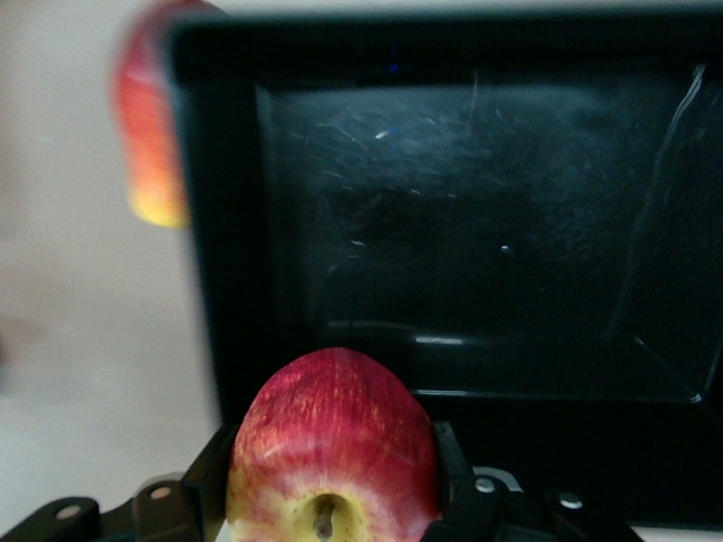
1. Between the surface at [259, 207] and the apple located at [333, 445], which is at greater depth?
surface at [259, 207]
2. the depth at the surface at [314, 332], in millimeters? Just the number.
307
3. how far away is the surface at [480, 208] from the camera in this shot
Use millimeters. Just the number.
268
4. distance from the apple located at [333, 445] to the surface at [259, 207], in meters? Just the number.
0.172
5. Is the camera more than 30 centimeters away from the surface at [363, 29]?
no
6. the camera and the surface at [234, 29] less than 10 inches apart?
yes
